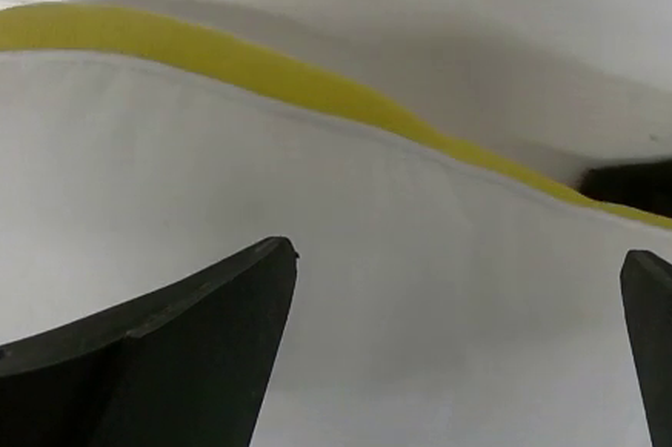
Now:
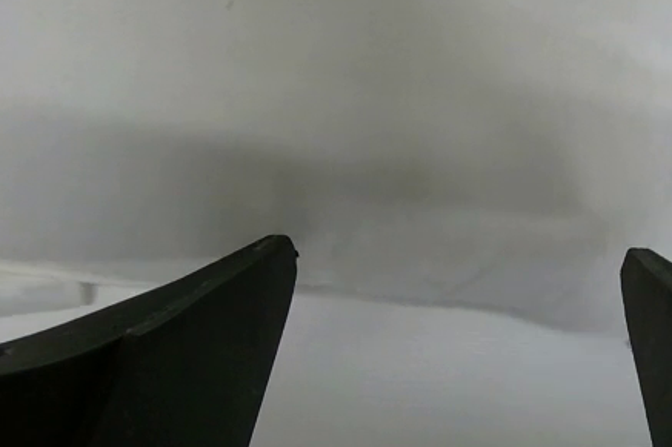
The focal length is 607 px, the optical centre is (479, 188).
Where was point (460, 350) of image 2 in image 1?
out of view
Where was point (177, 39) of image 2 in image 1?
out of view
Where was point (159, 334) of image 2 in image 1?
on the gripper
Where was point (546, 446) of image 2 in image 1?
out of view
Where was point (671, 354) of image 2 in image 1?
on the gripper
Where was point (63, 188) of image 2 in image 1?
out of view
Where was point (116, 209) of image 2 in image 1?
out of view
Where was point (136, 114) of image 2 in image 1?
out of view
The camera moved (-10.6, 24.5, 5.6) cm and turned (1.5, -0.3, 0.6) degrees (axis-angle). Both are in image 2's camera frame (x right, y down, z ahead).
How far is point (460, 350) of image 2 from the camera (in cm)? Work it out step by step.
In image 1: out of view, so can't triangulate
Depth ~ 29.7 cm
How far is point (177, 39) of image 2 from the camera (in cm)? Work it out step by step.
In image 1: out of view, so can't triangulate
Depth ~ 21.2 cm
